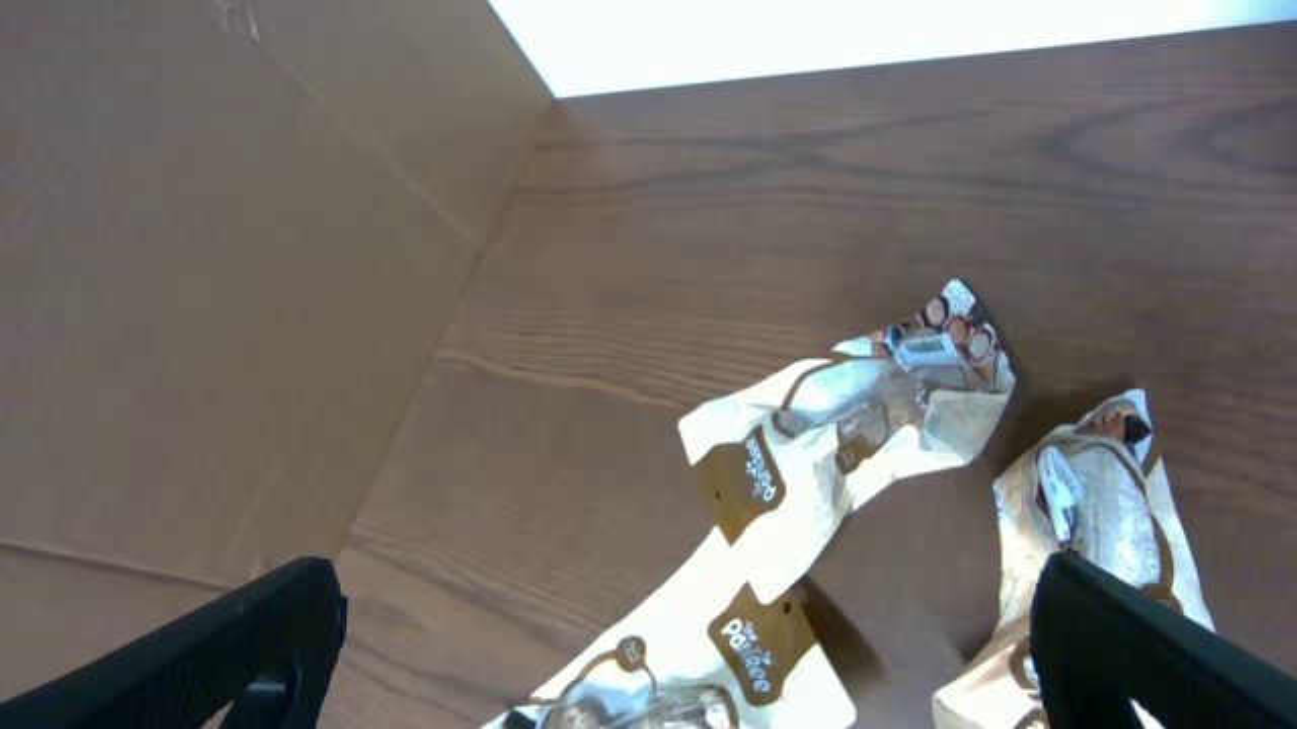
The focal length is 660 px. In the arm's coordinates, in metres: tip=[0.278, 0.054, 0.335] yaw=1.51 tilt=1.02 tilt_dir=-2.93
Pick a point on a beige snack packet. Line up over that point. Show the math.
Beige snack packet: pixel (872, 416)
Going straight down, the gripper lands at: (897, 697)
Error right in the image ≈ 0.014 m, after correcting for the viewing angle (in raw pixels, the point is left of the landing spot)
Error up in the image ≈ 0.157 m
Image right, in the arm's axes = (cos(yaw), sin(yaw)) = (cos(1.51), sin(1.51)) = (0.061, 0.998)
Image up, in the arm's axes = (-sin(yaw), cos(yaw)) = (-0.998, 0.061)
Move = error right × image right + error up × image up = 0.014 × (0.061, 0.998) + 0.157 × (-0.998, 0.061) = (-0.156, 0.024) m
New position = tip + move = (0.278, 0.054) + (-0.156, 0.024) = (0.122, 0.078) m
Length of the move = √((-0.156)² + 0.024²) = 0.158 m
Lined up to begin with (within 0.02 m)? 0.158 ≥ 0.02, so no
